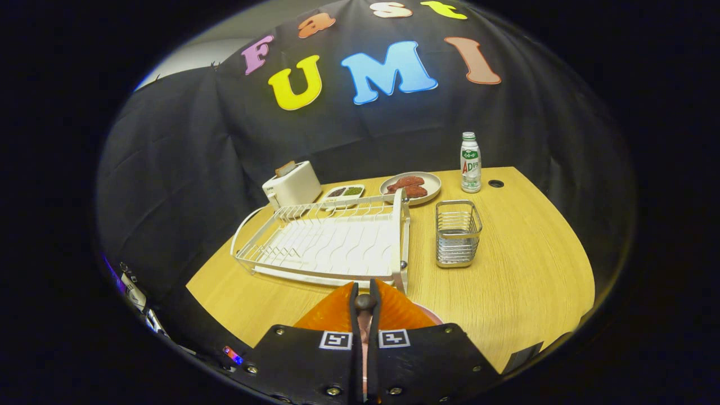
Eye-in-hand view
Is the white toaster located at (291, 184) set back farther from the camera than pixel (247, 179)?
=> no
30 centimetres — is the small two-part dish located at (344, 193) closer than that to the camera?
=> no
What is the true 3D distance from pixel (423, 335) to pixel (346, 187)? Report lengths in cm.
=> 69.4 centimetres
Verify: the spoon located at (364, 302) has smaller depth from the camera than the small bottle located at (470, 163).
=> yes
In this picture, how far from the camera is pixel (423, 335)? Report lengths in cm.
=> 6.1 centimetres
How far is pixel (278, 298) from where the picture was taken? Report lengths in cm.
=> 29.2 centimetres
